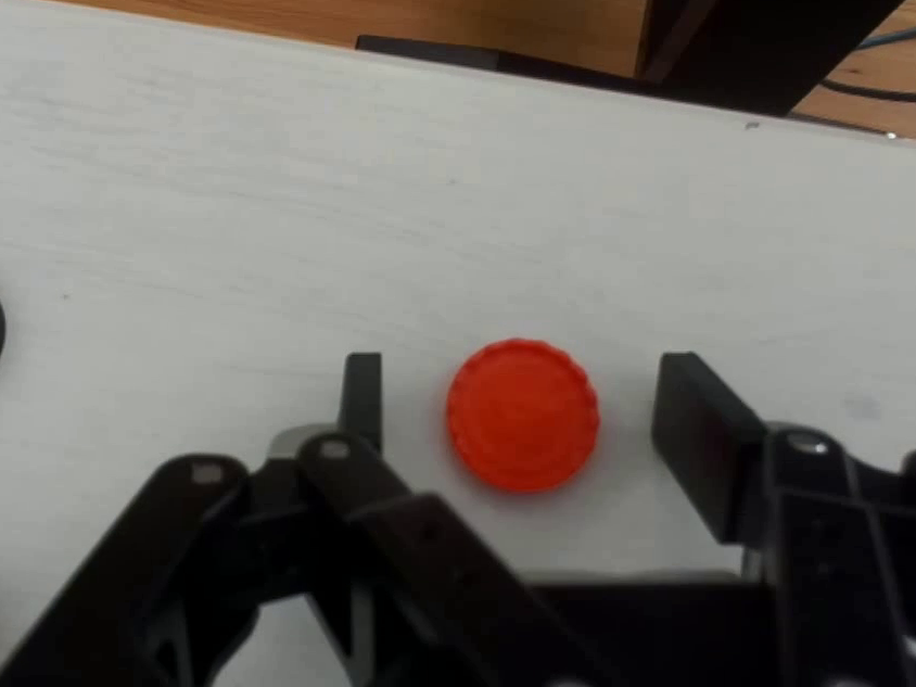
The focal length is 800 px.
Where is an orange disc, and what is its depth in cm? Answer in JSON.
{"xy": [523, 401], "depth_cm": 16.8}
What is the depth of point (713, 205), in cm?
18.4
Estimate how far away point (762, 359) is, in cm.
17.6
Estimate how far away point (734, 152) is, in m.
0.188
